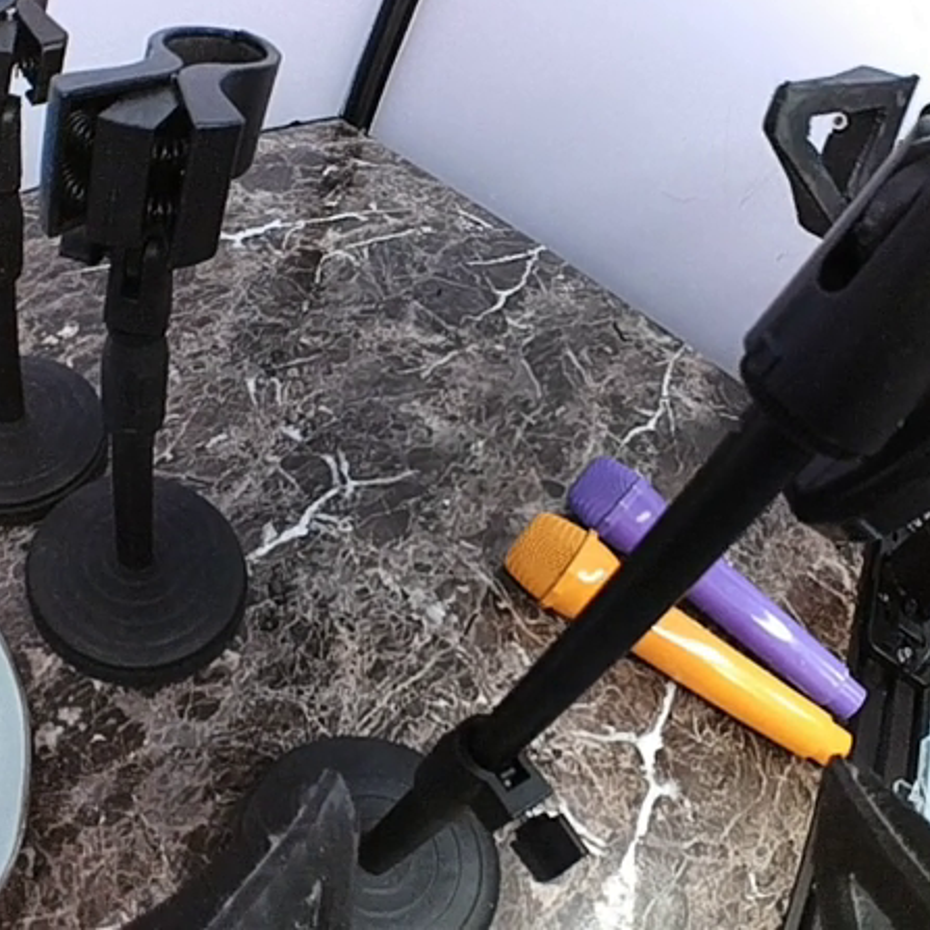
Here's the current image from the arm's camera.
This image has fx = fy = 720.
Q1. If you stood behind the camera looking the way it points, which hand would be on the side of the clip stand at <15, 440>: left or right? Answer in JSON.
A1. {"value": "left"}

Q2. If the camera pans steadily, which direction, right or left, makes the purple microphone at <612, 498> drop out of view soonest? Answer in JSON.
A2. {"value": "left"}

